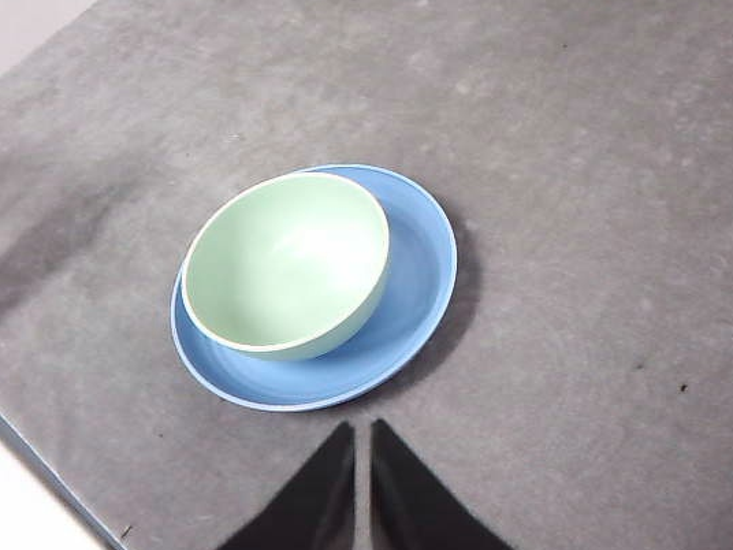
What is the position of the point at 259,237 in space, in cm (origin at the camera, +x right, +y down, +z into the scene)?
(-7.6, -2.7, 43.8)

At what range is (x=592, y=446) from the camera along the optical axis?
0.33 metres

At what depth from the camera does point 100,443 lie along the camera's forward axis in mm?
409

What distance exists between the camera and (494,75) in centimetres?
52.9

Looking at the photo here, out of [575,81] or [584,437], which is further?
[575,81]

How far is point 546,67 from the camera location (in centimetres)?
51.9

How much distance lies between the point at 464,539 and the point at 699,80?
49.2cm

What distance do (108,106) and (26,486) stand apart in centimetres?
39.8

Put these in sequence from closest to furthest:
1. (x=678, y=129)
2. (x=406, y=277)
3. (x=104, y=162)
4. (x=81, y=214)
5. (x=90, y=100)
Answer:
(x=406, y=277) < (x=678, y=129) < (x=81, y=214) < (x=104, y=162) < (x=90, y=100)

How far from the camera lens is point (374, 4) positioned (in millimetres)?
635

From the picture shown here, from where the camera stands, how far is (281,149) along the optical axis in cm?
54.0

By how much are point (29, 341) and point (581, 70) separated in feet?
1.60

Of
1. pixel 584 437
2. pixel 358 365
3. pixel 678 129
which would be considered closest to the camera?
pixel 584 437

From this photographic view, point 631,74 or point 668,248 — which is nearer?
point 668,248

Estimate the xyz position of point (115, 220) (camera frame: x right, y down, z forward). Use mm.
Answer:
(-218, -47, 536)

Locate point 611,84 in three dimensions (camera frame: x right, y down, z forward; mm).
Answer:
(191, -148, 489)

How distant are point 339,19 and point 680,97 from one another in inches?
13.16

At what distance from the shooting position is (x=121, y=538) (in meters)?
0.37

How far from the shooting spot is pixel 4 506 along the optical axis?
39.7 cm

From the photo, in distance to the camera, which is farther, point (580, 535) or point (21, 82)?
point (21, 82)

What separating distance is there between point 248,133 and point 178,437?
286 mm

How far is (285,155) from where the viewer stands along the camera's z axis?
1.750ft

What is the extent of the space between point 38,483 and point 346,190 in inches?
11.01
